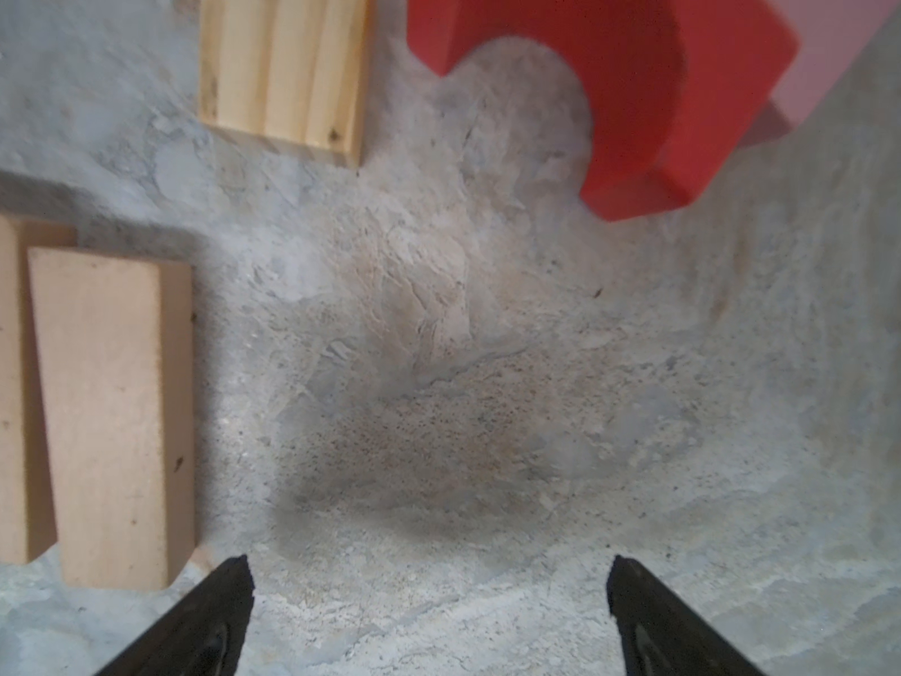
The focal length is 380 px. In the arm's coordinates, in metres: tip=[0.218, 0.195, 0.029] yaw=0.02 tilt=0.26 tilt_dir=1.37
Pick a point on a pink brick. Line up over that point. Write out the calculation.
Pink brick: pixel (842, 47)
Going straight down, the gripper lands at: (419, 531)
Error right in the picture ≈ 0.085 m
Error up in the picture ≈ 0.111 m
Picture right, in the arm's axes = (cos(yaw), sin(yaw)) = (cos(0.02), sin(0.02)) = (1.000, 0.020)
Picture up, in the arm's axes = (-sin(yaw), cos(yaw)) = (-0.020, 1.000)
Move = error right × picture right + error up × picture up = 0.085 × (1.000, 0.020) + 0.111 × (-0.020, 1.000) = (0.083, 0.113) m
Goal = tip + move = (0.218, 0.195) + (0.083, 0.113) = (0.301, 0.308) m
Length of the move = √(0.083² + 0.113²) = 0.140 m
Lined up before moving (within 0.02 m)? 0.140 ≥ 0.02, so no
